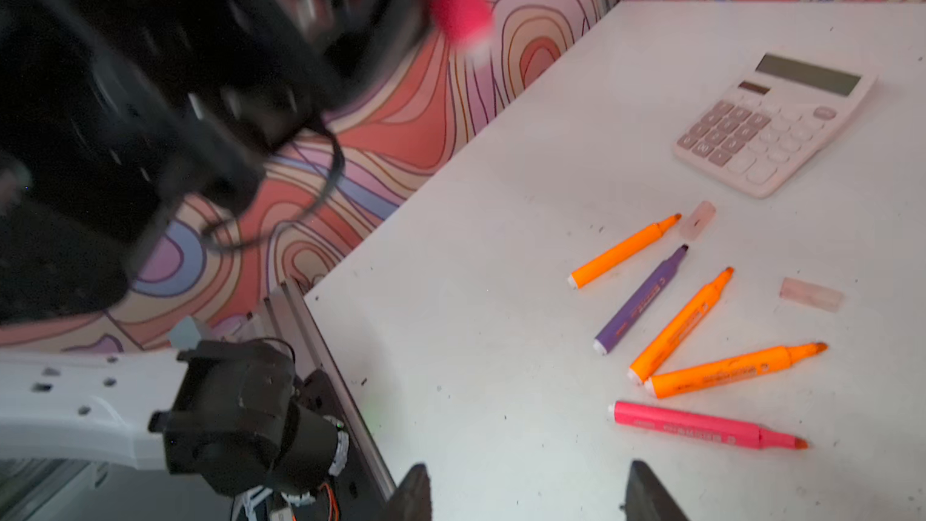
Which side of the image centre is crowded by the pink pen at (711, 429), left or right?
right

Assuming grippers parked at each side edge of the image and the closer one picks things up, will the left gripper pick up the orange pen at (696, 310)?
no

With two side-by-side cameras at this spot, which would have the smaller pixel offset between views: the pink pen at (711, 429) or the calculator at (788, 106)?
the calculator

